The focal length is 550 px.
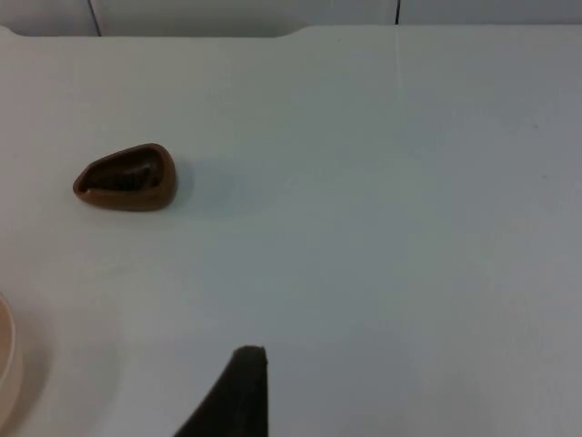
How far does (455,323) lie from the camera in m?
0.43

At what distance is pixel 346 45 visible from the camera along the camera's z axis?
69.4cm

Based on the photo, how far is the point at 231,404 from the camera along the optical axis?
0.298 ft

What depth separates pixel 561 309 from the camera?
441mm

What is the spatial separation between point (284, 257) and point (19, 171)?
294 mm

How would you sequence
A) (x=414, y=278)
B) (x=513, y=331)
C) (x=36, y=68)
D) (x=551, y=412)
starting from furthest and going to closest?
1. (x=36, y=68)
2. (x=414, y=278)
3. (x=513, y=331)
4. (x=551, y=412)

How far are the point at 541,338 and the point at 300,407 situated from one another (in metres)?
0.19

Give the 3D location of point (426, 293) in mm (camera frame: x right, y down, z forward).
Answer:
(111, 48, 454)

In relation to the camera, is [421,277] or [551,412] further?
[421,277]

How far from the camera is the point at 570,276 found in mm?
461

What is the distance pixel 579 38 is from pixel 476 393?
508 millimetres

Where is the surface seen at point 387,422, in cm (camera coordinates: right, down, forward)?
(6.8, 13.1, 38.7)

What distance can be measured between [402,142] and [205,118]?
8.45 inches

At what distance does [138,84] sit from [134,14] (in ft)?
0.45

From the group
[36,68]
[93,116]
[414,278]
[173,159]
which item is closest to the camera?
[414,278]

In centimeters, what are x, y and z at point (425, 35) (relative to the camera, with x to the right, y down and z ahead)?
(17.0, -25.1, 70.3)

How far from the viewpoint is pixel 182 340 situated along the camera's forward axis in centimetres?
43.5

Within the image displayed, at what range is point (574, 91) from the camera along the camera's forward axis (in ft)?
2.03

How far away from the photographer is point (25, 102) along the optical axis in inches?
25.28

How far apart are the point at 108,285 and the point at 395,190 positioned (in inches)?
10.82

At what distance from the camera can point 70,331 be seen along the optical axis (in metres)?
0.45

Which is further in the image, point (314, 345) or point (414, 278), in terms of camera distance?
point (414, 278)

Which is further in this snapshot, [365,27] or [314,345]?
[365,27]
